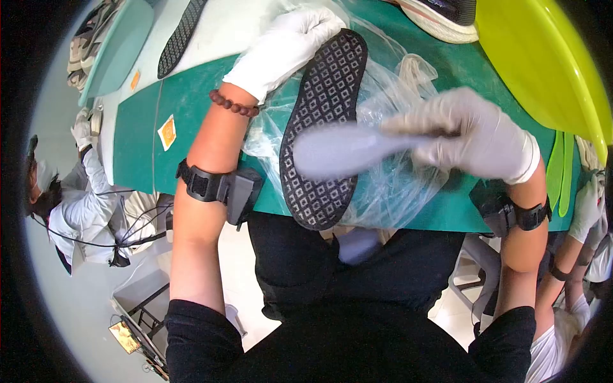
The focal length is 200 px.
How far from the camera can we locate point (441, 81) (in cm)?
18.3

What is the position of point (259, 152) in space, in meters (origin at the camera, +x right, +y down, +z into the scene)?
(-0.078, -0.045, 0.231)

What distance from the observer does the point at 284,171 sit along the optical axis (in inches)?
8.77

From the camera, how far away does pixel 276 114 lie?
221mm

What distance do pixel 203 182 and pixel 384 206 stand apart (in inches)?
8.22

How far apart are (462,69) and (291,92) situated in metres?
0.234

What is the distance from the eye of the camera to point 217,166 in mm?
194

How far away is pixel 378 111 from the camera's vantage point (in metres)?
0.202

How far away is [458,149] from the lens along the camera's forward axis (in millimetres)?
133

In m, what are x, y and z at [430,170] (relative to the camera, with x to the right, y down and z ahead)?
(0.128, -0.023, 0.205)

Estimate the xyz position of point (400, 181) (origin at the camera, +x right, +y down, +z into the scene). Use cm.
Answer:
(9.0, -0.9, 21.3)

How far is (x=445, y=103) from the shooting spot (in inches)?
4.76

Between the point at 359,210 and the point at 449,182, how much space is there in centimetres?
11.9

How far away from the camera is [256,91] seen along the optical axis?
0.169 meters

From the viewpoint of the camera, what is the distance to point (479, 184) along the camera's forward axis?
0.196 metres

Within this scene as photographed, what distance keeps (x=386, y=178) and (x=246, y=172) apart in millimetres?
157
